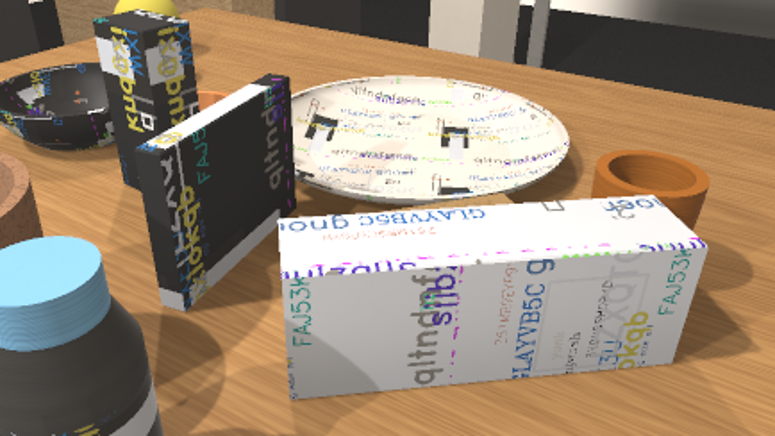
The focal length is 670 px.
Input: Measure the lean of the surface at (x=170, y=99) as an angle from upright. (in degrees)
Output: 0
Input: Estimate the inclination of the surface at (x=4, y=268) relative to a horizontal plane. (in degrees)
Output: 0
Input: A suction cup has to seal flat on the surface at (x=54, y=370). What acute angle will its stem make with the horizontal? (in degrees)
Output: 25
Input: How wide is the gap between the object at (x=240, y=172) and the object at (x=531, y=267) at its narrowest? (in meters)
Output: 0.045
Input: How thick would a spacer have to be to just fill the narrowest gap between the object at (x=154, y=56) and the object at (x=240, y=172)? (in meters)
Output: 0.047
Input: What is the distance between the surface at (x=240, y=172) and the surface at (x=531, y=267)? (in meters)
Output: 0.140
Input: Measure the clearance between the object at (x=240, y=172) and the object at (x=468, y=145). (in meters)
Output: 0.004
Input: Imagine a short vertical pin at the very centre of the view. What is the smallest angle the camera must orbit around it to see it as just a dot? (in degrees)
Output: 60
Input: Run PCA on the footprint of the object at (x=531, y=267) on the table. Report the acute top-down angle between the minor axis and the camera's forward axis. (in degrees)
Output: 10
